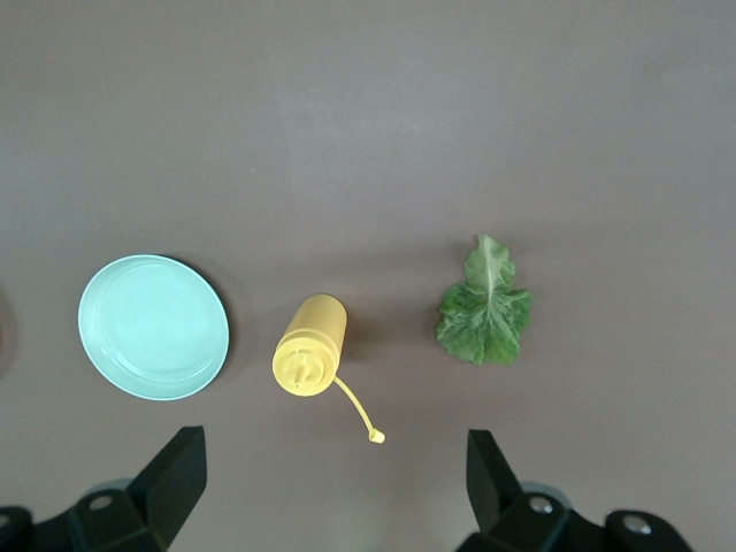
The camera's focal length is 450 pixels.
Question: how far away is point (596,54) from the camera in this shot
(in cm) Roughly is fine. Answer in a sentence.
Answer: Point (596,54) lies at roughly 51 cm from the camera.

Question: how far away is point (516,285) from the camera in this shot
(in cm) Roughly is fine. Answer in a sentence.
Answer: Point (516,285) lies at roughly 57 cm from the camera.

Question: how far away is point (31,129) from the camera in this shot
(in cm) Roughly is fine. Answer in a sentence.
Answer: Point (31,129) lies at roughly 55 cm from the camera.

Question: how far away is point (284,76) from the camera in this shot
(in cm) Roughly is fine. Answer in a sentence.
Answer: Point (284,76) lies at roughly 53 cm from the camera.

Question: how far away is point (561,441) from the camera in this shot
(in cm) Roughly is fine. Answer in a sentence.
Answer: Point (561,441) lies at roughly 61 cm from the camera.

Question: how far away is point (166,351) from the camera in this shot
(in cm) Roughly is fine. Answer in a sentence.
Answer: Point (166,351) lies at roughly 60 cm from the camera.

